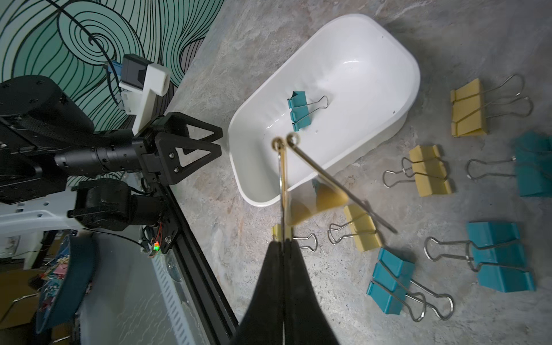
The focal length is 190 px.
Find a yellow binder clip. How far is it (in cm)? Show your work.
Position in the image: (428, 168)
Opposite edges: (413, 148), (417, 190)
Apparent size = sqrt((417 - 413)**2 + (190 - 148)**2) = 42 px
True size ~ 4.4 cm
Distance = focal length * true size / apparent size = 190 * 4.4 / 42 = 19.9 cm
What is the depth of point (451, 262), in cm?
18.4
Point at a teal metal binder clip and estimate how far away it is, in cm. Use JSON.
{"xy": [497, 258], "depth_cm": 15.9}
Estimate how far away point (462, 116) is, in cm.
20.4
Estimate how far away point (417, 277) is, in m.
0.194
